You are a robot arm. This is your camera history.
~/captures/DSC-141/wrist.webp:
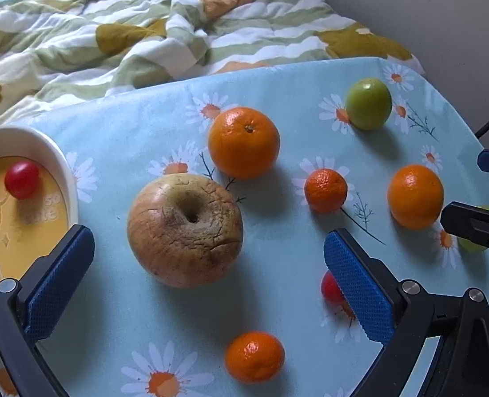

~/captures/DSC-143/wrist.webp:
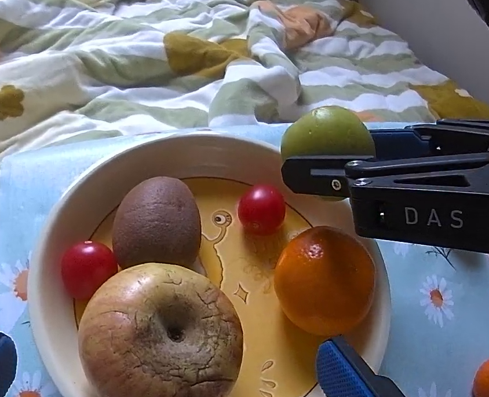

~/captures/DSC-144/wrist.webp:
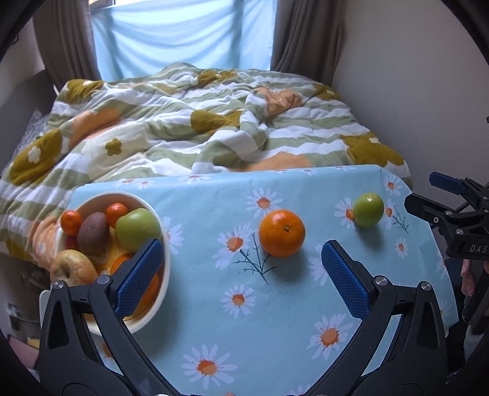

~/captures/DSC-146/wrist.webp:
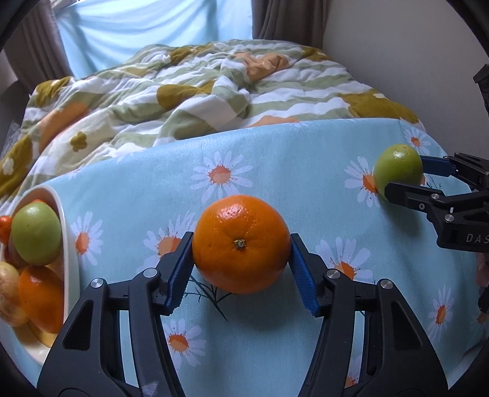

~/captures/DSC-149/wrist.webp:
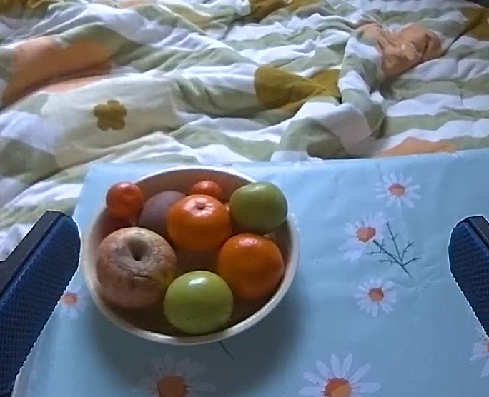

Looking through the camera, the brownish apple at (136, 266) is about 349 mm away.
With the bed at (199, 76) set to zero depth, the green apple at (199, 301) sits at -552 mm.
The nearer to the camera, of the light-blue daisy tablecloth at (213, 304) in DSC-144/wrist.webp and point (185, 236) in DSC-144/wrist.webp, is the light-blue daisy tablecloth at (213, 304) in DSC-144/wrist.webp.
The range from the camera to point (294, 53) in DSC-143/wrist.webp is 800 mm.
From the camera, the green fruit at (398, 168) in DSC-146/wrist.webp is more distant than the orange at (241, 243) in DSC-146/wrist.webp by 31 mm.
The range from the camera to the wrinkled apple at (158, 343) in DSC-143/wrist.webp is 120 mm.
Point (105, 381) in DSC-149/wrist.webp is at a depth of 345 mm.
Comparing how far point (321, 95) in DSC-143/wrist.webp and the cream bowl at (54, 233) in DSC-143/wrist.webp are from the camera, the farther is point (321, 95) in DSC-143/wrist.webp.
